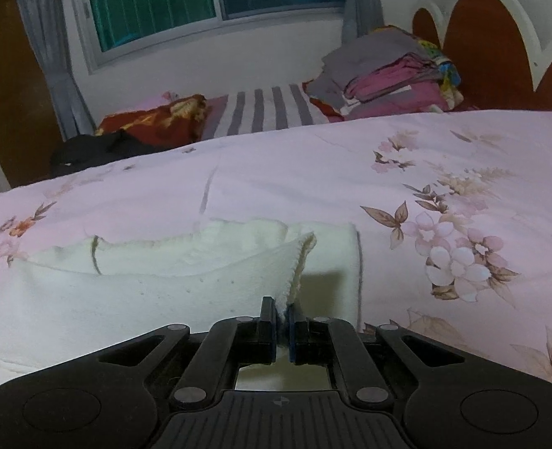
The distance from the camera to the striped sheet near 264,113 is fifty-three inches.
The range offset of the surface at 293,43 beyond the surface at 329,107 is thirteen inches.
The range from the camera to the red cloth near 156,121 is forty-eight inches.
